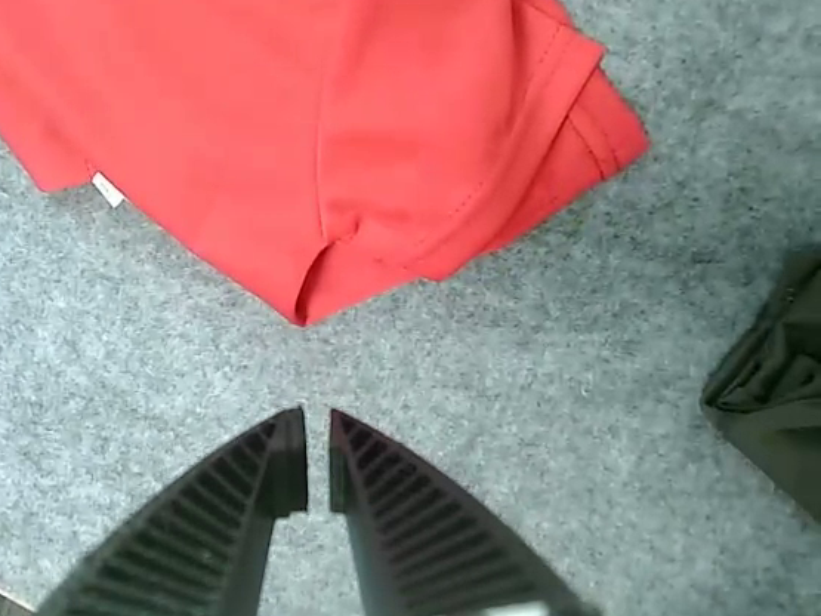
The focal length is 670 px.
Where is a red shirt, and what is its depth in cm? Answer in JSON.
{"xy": [272, 104], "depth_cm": 20.5}
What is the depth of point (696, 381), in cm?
23.6
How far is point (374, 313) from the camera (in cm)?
25.0
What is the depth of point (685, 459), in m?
0.239
